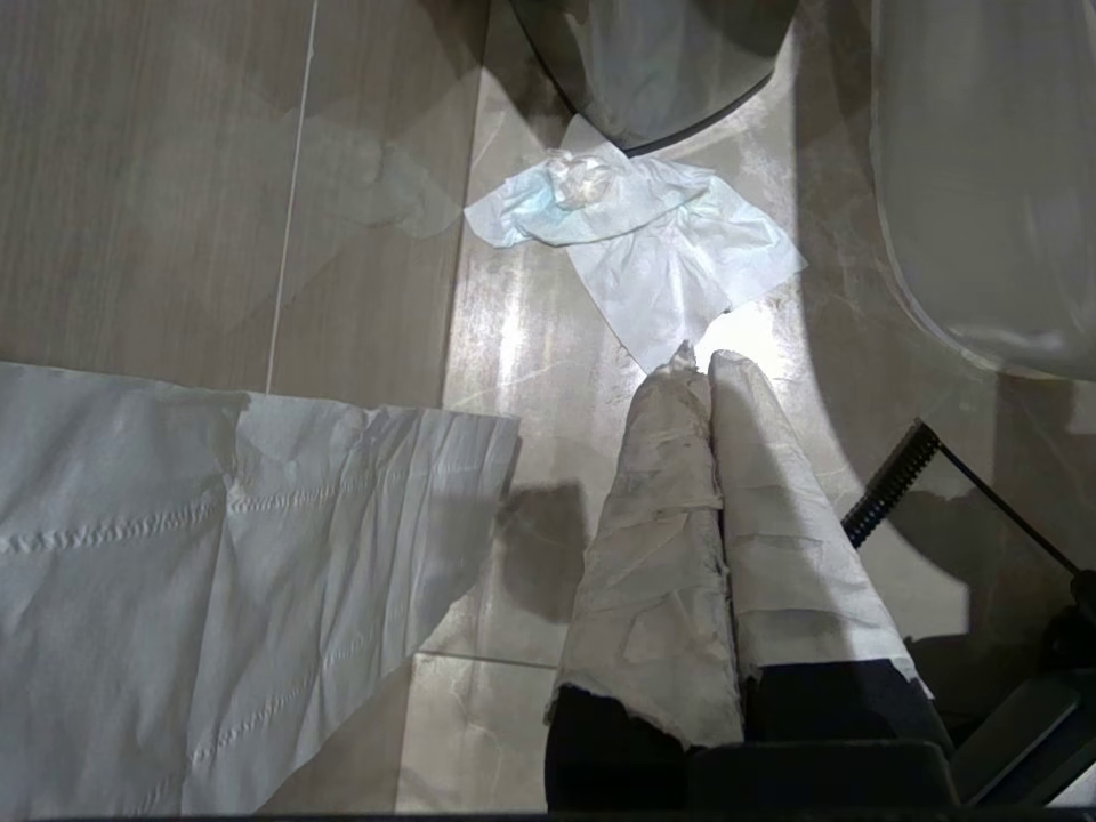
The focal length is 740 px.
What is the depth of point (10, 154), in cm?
22.1
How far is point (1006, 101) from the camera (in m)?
0.440
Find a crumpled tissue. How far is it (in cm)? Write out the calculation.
Pixel: (642, 241)
Endpoints: (541, 161), (726, 309)
Size in the image = √((726 − 541)² + (309 − 161)²) = 237 px
Physical size ≈ 20.3 cm
Depth = focal length × physical size / size in the image = 740 × 20.3 / 237 = 63.4 cm
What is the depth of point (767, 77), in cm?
63.6
